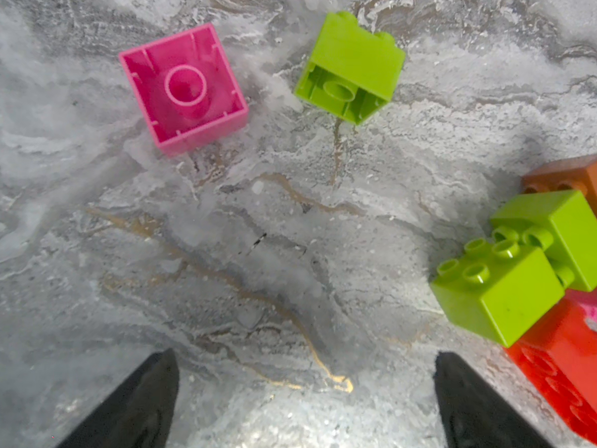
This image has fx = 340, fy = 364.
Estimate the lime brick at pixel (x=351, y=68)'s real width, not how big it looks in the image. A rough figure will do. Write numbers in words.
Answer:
Three centimetres.
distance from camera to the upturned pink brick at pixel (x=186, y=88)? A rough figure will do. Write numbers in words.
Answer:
Twelve centimetres.
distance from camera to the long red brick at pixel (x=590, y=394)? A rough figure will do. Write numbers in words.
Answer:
Twelve centimetres.
